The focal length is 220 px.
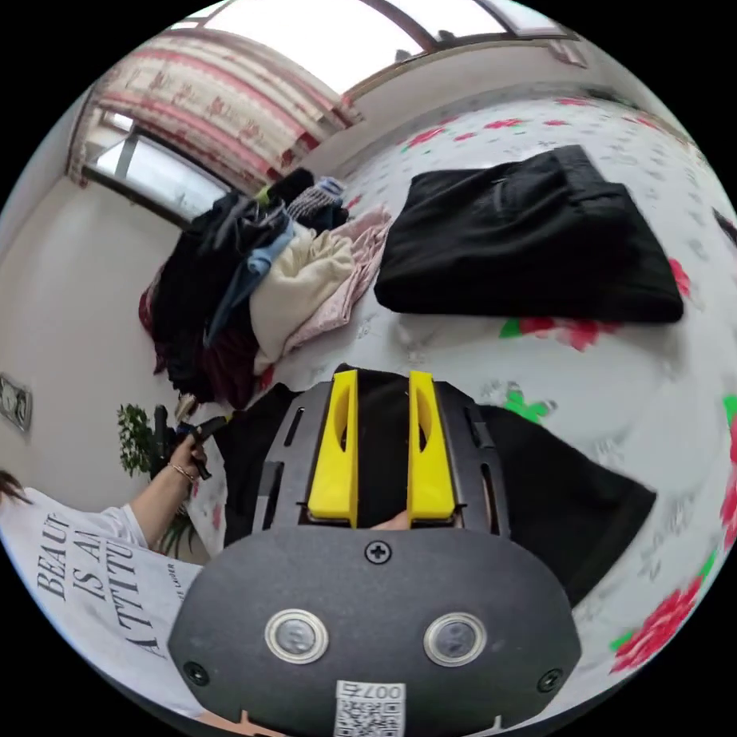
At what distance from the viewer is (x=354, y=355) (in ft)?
1.337

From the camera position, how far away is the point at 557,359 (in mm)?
197

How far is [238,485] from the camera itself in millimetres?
450

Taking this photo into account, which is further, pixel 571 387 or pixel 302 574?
pixel 571 387

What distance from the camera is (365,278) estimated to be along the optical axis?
18.11 inches

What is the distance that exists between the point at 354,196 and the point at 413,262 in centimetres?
82.4

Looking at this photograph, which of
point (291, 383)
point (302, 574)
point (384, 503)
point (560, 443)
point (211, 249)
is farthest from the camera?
point (291, 383)

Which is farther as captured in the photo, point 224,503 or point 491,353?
point 224,503

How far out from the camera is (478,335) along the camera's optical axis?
10.68 inches

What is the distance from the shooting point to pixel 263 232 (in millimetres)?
375

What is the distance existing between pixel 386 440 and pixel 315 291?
0.343m

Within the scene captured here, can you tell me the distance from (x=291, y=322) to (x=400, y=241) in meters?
0.289

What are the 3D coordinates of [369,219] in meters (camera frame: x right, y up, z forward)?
(0.001, 0.379, 0.501)

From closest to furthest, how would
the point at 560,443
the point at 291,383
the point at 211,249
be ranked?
the point at 560,443
the point at 211,249
the point at 291,383

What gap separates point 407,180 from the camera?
0.603 m

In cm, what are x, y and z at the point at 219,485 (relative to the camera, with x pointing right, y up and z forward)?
(-50.5, -38.7, 58.8)

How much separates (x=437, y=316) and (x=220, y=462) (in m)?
0.794

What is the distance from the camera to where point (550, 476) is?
157mm

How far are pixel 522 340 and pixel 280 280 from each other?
42.0 centimetres

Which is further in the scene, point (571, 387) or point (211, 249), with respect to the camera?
point (211, 249)

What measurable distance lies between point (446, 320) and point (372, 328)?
0.465 ft

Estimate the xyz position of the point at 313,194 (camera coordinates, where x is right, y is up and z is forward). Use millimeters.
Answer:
(-168, 534, 556)

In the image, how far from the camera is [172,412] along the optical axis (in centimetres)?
141.2
